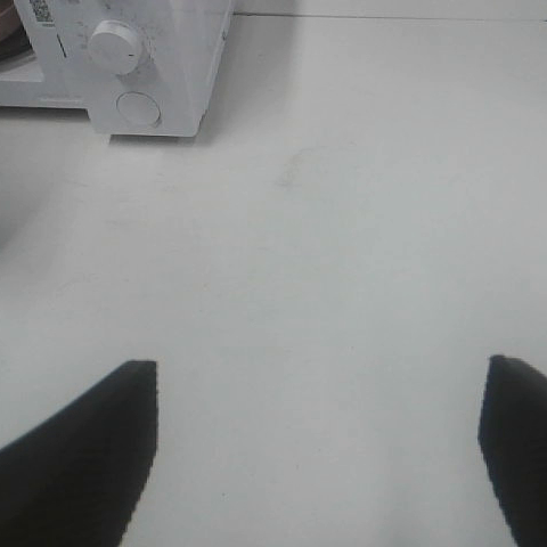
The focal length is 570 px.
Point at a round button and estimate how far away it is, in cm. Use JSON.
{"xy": [113, 45], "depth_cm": 43.3}
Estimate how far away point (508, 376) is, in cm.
10.6
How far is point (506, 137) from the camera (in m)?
0.55
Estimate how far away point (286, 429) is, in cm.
36.1
